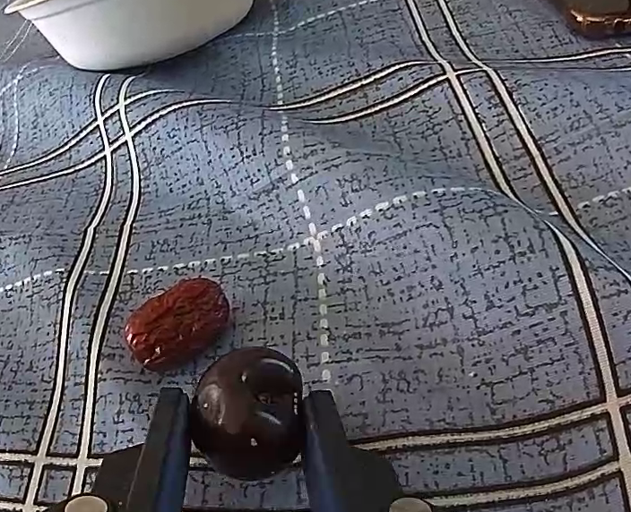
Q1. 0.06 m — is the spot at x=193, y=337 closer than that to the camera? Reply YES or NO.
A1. NO

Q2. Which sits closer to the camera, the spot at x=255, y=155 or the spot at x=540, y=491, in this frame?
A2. the spot at x=540, y=491

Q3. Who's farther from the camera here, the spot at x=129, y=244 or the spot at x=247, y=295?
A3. the spot at x=129, y=244

